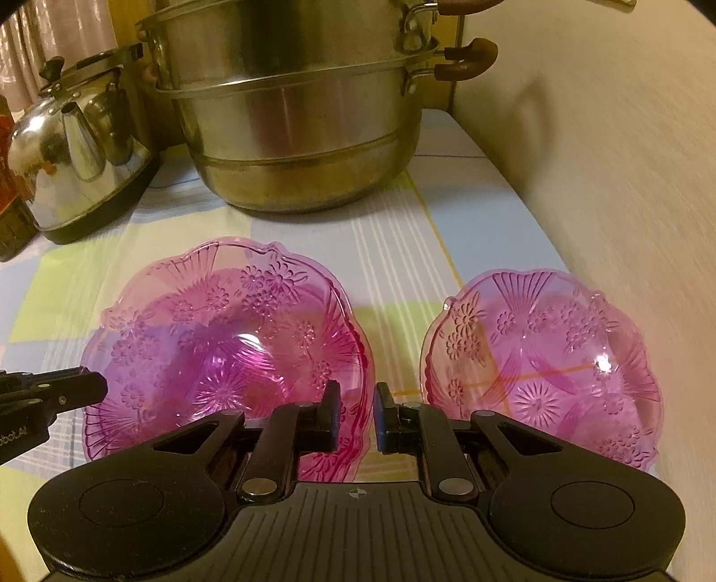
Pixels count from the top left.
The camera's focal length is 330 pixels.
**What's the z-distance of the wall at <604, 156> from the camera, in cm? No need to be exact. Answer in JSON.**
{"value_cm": 21}

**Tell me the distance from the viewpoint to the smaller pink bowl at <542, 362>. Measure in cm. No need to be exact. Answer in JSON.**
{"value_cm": 22}

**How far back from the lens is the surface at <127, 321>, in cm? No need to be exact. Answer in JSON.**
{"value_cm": 17}

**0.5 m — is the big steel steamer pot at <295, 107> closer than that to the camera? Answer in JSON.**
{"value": true}

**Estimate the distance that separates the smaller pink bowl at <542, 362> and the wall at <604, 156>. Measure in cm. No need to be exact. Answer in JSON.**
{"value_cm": 19}

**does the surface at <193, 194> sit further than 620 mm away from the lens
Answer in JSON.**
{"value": false}

